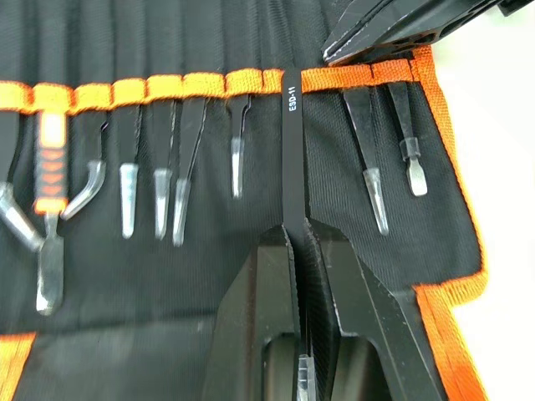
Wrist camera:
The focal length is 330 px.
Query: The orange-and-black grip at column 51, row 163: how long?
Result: Estimated 41 millimeters.
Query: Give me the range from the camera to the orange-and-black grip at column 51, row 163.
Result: 124 millimeters from the camera.
